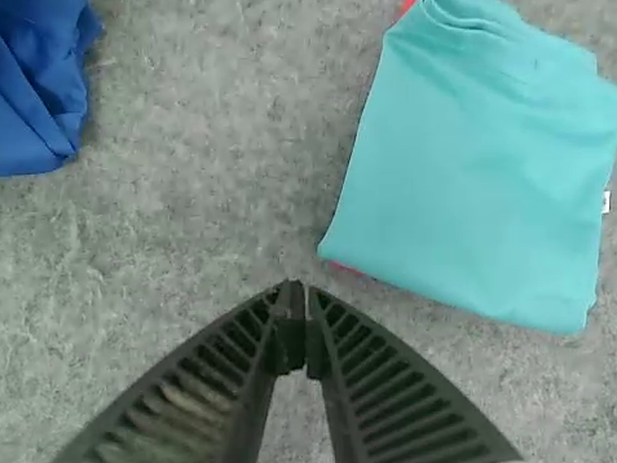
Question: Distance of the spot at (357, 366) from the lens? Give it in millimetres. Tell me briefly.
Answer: Estimated at 107 millimeters.

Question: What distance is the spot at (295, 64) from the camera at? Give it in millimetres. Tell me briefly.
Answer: 325 millimeters or so.

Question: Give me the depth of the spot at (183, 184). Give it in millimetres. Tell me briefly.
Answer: About 303 millimeters.

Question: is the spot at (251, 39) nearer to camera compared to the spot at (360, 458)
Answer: nope

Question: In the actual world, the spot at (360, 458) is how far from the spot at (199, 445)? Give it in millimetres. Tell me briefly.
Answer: That's roughly 23 millimeters.

